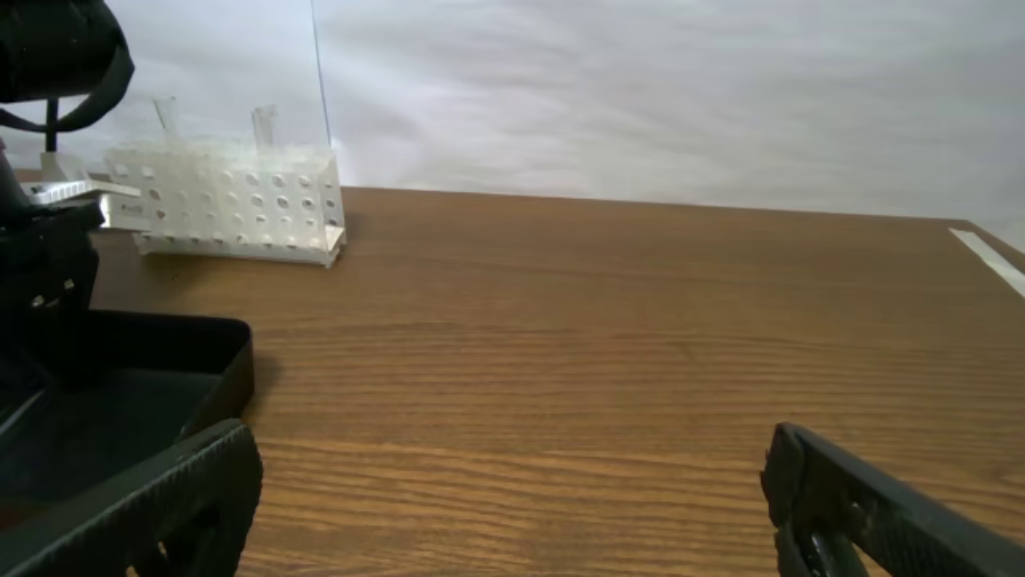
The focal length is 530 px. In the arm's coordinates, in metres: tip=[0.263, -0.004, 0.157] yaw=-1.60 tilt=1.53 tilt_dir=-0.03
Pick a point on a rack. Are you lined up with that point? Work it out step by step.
Rack: at (242, 199)
Spot straight below the gripper: below the picture
Gap right in the picture: about -0.232 m
Gap up in the picture: about 0.347 m
Picture right, in the arm's axes = (cos(yaw), sin(yaw)) = (cos(-1.60), sin(-1.60)) = (-0.029, -1.000)
Picture up, in the arm's axes = (-sin(yaw), cos(yaw)) = (1.000, -0.029)
Move = gap right * picture right + gap up * picture up = -0.232 * (-0.029, -1.000) + 0.347 * (1.000, -0.029) = (0.354, 0.222) m
Target = tip + move = (0.263, -0.004) + (0.354, 0.222) = (0.617, 0.218) m
Distance to move = sqrt(0.354^2 + 0.222^2) = 0.418 m
Lined up (within 0.02 m)? 0.418 >= 0.02, so no
